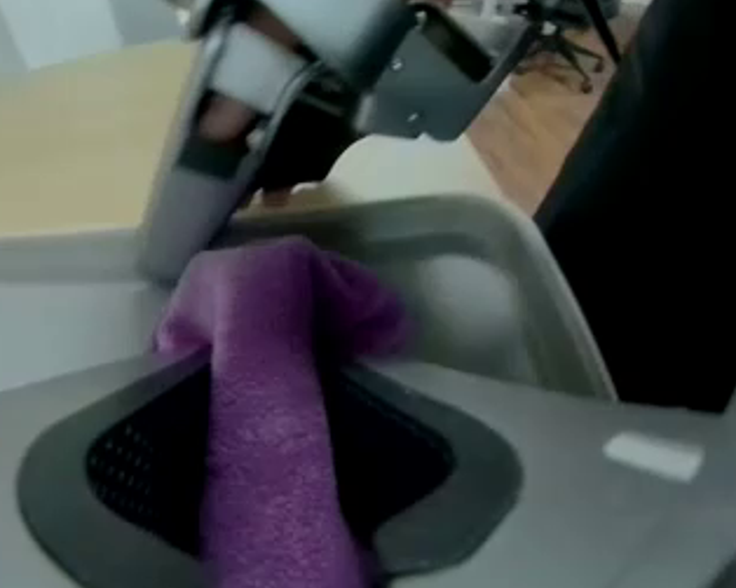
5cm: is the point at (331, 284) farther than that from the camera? Yes.
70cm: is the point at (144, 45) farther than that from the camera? No.
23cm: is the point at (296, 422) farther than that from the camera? No.
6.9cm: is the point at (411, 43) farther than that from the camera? Yes.
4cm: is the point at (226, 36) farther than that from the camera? Yes.
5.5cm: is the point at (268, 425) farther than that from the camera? Yes.
